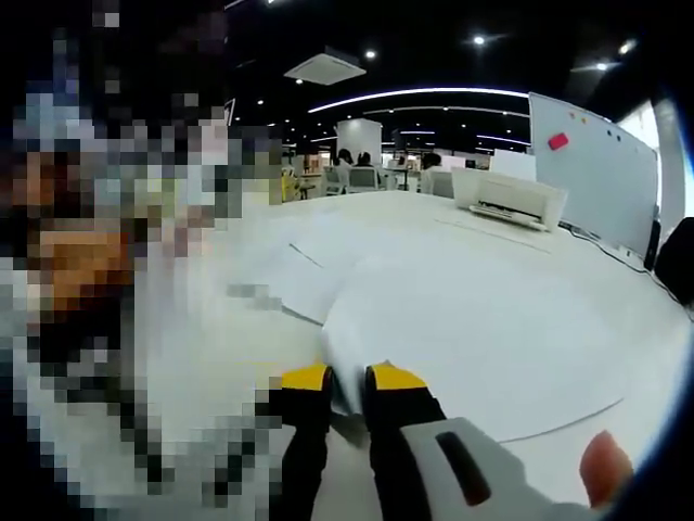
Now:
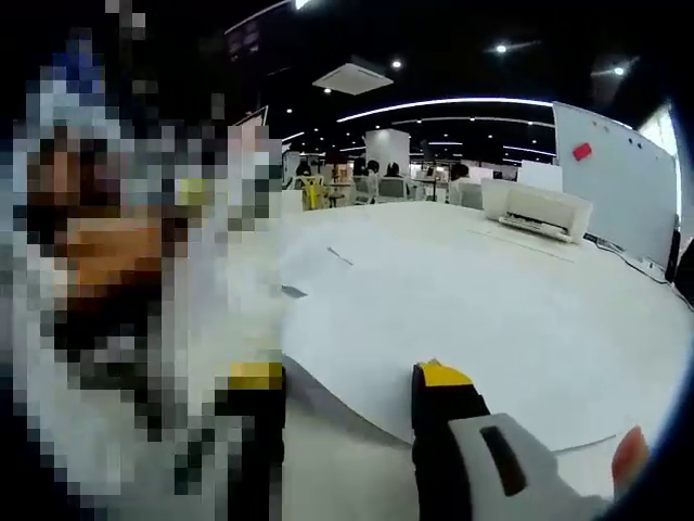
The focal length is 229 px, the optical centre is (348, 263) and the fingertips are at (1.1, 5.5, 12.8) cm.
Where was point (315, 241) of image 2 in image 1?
[279, 237]
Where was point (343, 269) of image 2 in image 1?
[306, 266]
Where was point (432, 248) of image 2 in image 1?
[400, 241]
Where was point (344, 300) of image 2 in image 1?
[306, 300]
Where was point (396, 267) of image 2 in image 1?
[362, 263]
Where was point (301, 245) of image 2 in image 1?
[265, 243]
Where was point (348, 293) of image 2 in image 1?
[311, 293]
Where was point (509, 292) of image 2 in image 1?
[479, 286]
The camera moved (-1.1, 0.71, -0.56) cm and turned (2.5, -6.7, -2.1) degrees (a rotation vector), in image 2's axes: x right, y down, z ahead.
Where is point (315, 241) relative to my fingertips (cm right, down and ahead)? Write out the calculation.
In image 1: (279, 237)
Lens distortion: small
With the camera's turn undone = (279, 237) rotated by (-2.5, 6.7, 2.1) degrees = (308, 246)
Disparity in x = 308 - 315 = -7 px, too small to triangulate
Depth by eye ≈ 37.2 cm
Right of the camera = (x - centre x) · depth / focal length = (315 - 348) · 37.2 / 229 = -5.4 cm
Down from the camera = (y - centre y) · depth / focal length = (241 - 263) · 37.2 / 229 = -3.6 cm
Offset = (right, down, depth) - fingertips = (-5.4, -3.6, 37.2) - (1.1, 5.5, 12.8) = (-6.5, -9.1, 24.4) cm
Is that point where the fingertips would close? no
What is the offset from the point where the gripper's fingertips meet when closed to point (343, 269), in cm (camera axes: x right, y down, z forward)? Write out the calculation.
In image 1: (306, 266)
Lens distortion: small
With the camera's turn undone = (306, 266) rotated by (-2.5, 6.7, 2.1) degrees = (333, 275)
Disparity in x = 333 - 343 = -10 px
Pixels from centre = 333 - 348 = -15 px
Depth = (focal length · move right - pixels from centre · move ahead) / disparity = (229 · (-1.1) - (-15) · (-0.56)) / (-10) = (-251.9 - 8.4) / (-10) = -260.3 / (-10) = 26.0 cm
Right of the camera = (x - centre x) · depth / focal length = (343 - 348) · 26.0 / 229 = -0.6 cm
Down from the camera = (y - centre y) · depth / focal length = (269 - 263) · 26.0 / 229 = 0.7 cm
Offset = (right, down, depth) - fingertips = (-0.6, 0.7, 26.0) - (1.1, 5.5, 12.8) = (-1.7, -4.8, 13.2) cm
Is that point where the fingertips would close? no
